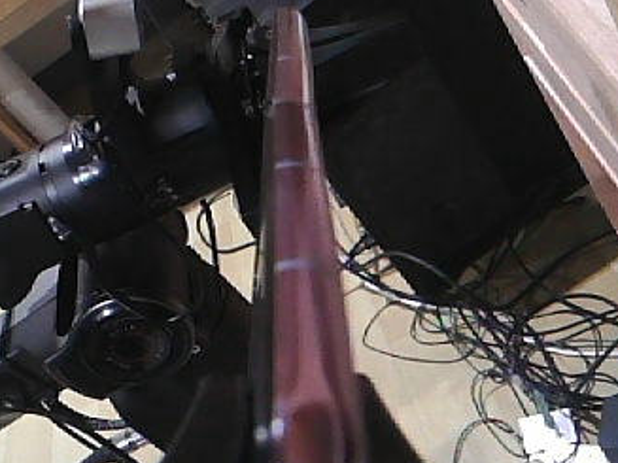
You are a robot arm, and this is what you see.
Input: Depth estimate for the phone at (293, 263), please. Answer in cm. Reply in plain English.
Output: 11.3 cm or so.
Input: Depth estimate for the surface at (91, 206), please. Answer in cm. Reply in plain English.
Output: 42.5 cm or so.
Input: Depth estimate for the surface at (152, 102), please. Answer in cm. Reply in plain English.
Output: 41.4 cm or so.
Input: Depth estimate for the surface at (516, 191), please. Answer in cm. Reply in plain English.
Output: 152.5 cm or so.
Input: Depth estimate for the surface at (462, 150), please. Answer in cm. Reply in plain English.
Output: 144.7 cm or so.
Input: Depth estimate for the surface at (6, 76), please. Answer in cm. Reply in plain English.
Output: 254.0 cm or so.
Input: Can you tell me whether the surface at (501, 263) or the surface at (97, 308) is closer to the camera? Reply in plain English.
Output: The surface at (97, 308) is nearer.
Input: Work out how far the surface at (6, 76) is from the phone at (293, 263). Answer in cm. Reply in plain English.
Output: About 260.0 cm apart.
